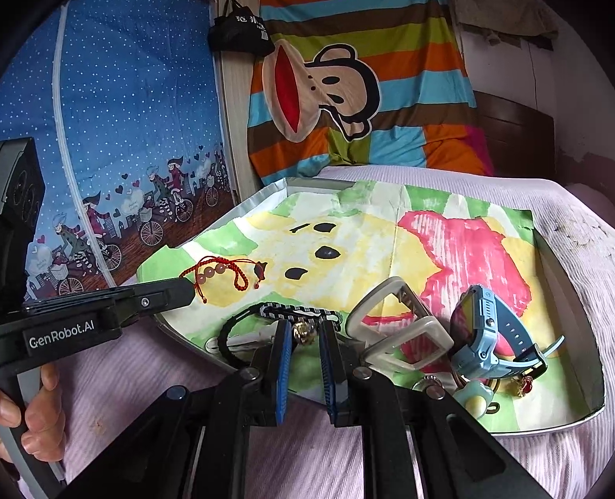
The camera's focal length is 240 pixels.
Question: Find the pale green charm and give the pixel.
Answer: x=476, y=401

Question: What distance is the surface at x=147, y=355 from the camera at, in inches? No need to be exact.
Answer: 5 in

Question: Point to a blue watch, then give the depth in inches.
Answer: x=488, y=331, 4 in

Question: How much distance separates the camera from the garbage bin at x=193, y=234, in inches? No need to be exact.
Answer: The camera can't see the garbage bin from here.

Question: Point to a small gold charm, then give the depth in inches.
Answer: x=303, y=333, 5 in

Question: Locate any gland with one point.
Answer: I don't see the gland anywhere in the frame.

